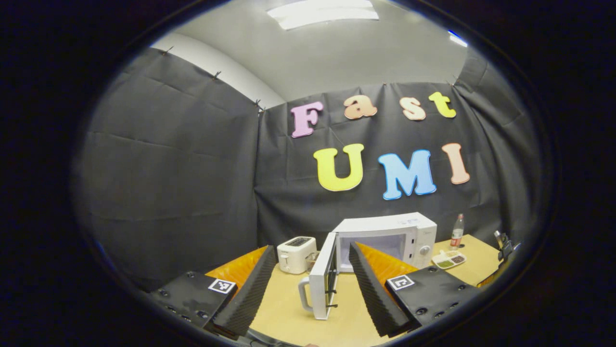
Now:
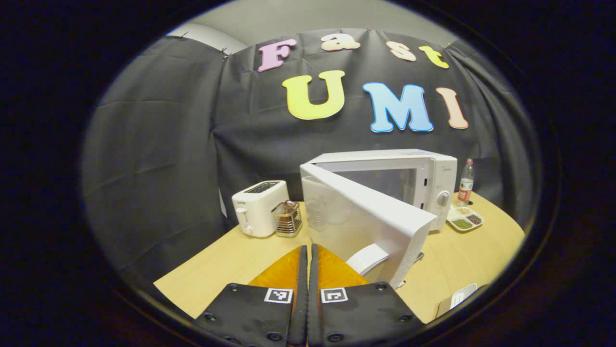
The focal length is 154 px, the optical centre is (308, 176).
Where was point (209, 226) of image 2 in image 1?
hidden
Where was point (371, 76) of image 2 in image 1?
[386, 146]
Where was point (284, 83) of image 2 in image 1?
[314, 154]
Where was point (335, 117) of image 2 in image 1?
[355, 188]
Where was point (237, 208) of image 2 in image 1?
[281, 255]
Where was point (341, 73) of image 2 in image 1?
[361, 147]
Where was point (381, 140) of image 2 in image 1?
[391, 206]
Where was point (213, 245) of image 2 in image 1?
hidden
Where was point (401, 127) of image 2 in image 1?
[408, 193]
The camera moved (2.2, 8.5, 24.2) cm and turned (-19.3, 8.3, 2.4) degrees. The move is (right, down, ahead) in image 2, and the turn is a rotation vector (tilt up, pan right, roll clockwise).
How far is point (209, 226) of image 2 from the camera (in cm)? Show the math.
Same point in image 1: hidden, so can't triangulate
Depth ≈ 73.6 cm
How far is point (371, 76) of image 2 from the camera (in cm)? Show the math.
Same point in image 1: (386, 146)
Lens distortion: too large to triangulate
Depth ≈ 63.0 cm
